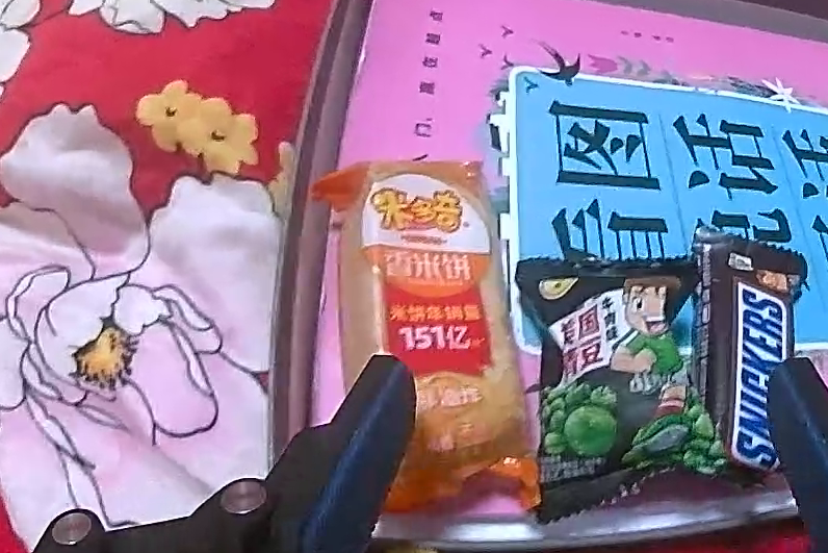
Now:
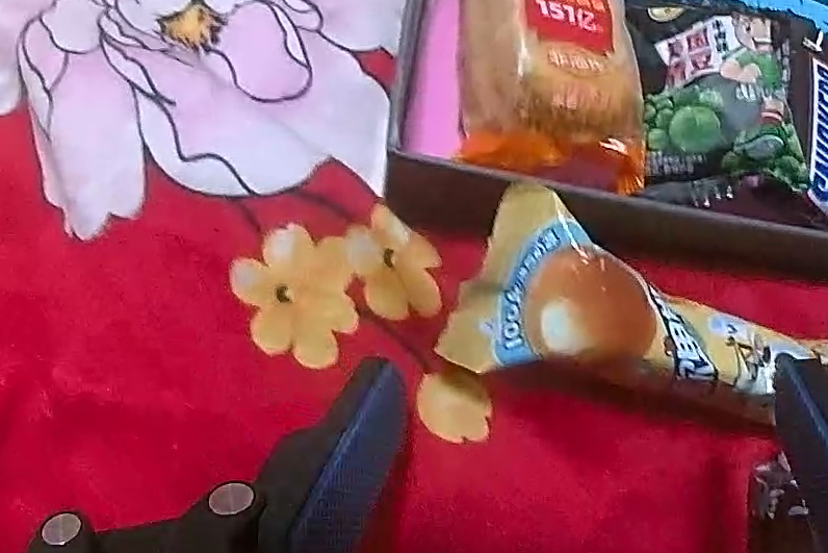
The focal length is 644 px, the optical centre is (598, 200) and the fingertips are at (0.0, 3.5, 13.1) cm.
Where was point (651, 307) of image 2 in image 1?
out of view
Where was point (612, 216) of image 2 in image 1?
[504, 549]
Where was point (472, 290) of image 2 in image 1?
out of view
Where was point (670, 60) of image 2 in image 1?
[564, 346]
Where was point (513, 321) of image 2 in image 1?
out of view
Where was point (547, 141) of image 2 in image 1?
[432, 478]
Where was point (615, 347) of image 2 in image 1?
out of view
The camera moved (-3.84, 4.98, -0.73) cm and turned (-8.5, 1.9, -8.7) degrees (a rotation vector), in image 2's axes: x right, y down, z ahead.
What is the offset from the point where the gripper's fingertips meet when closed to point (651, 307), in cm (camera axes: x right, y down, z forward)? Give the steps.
Match in image 1: out of view, so can't triangulate
Estimated depth: about 12.9 cm
Right of the camera = (x - centre x) * depth / focal length = (651 - 598) * 12.9 / 644 = 1.1 cm
Down from the camera = (y - centre y) * depth / focal length = (307 - 200) * 12.9 / 644 = 2.1 cm
Offset = (right, down, depth) - fingertips = (1.1, 2.1, 12.9) - (0.0, 3.5, 13.1) = (1.1, -1.4, -0.2) cm
Between the fingers? maybe
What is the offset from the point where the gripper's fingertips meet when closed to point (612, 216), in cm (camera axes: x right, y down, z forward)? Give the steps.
Match in image 1: (504, 549)
Lens distortion: too large to triangulate
Estimated depth: about 14.0 cm
Right of the camera = (x - centre x) * depth / focal length = (612 - 598) * 14.0 / 644 = 0.3 cm
Down from the camera = (y - centre y) * depth / focal length = (216 - 200) * 14.0 / 644 = 0.3 cm
Offset = (right, down, depth) - fingertips = (0.3, 0.3, 14.0) - (0.0, 3.5, 13.1) = (0.3, -3.2, 0.9) cm
Between the fingers? no
